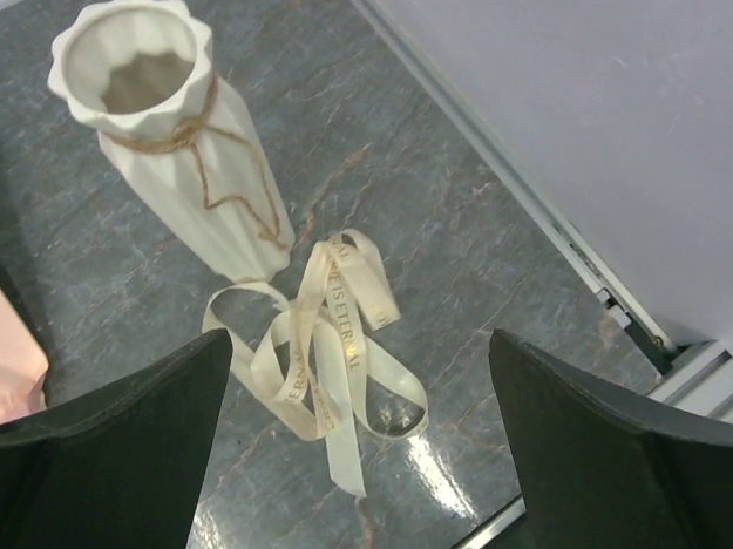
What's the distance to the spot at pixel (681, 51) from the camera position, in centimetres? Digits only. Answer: 28.8
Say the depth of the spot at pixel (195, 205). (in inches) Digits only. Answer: 9.8
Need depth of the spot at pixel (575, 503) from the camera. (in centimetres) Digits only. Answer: 9.0
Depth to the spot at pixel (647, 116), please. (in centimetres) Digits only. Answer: 33.3
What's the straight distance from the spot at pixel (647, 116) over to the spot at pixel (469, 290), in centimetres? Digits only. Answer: 19.1
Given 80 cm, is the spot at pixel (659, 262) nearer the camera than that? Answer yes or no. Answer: Yes
